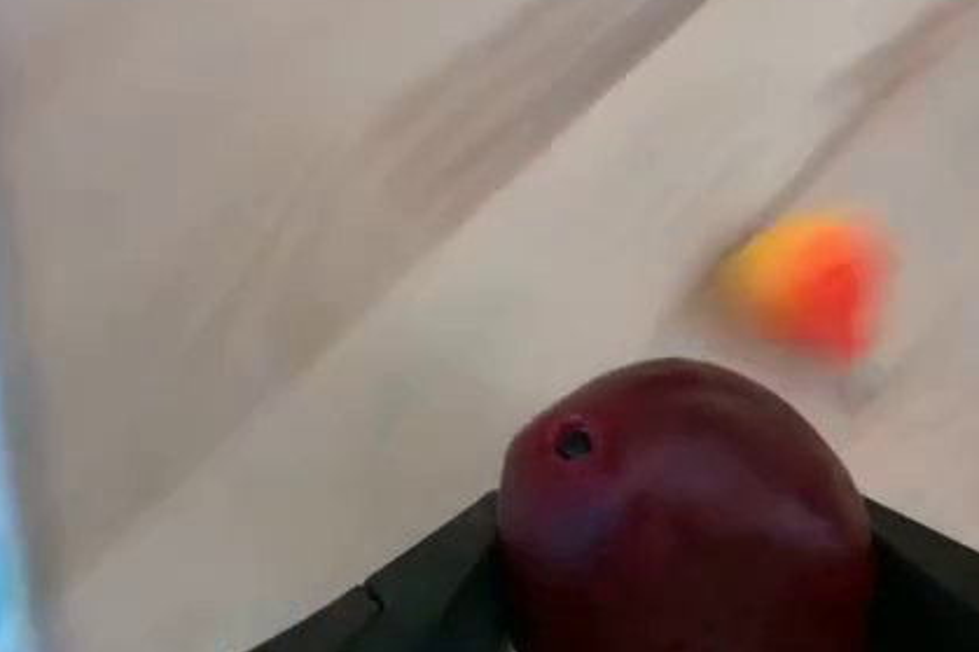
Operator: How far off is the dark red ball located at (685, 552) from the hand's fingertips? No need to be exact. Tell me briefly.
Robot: 0.03 meters in a straight line.
